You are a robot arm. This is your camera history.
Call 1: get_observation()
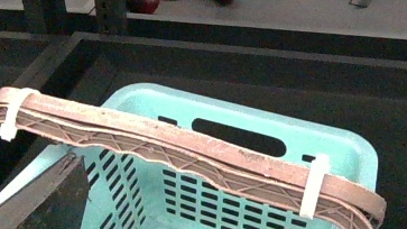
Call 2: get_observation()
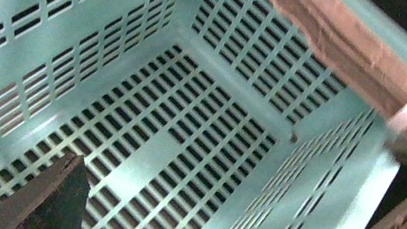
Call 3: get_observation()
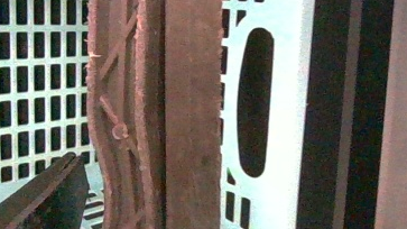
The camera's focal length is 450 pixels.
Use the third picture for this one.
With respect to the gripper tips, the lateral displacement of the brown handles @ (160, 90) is 22 mm left.
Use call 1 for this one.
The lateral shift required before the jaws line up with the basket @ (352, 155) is 115 mm right.
